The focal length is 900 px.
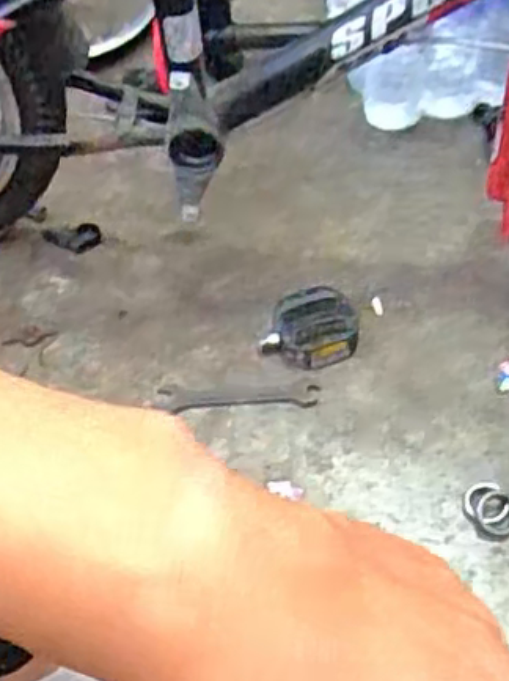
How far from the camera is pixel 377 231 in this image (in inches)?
35.97

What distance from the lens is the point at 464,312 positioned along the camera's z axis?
0.848 metres

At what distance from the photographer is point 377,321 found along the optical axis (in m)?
0.849

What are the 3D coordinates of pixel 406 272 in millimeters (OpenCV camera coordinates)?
(148, -63, 881)

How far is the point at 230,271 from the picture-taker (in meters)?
0.899

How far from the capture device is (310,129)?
1.024m

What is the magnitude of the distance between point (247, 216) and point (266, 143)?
0.104 m

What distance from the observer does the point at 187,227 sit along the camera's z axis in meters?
0.917

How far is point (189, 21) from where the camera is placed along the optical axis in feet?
2.333

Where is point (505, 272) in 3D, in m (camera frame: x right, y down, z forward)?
(0.241, -0.062, 0.870)

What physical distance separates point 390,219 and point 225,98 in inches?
9.02

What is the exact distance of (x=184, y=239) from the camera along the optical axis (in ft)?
3.025

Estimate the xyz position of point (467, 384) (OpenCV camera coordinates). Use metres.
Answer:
(0.191, 0.041, 0.799)

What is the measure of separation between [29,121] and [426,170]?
0.407 m

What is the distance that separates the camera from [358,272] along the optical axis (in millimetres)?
880
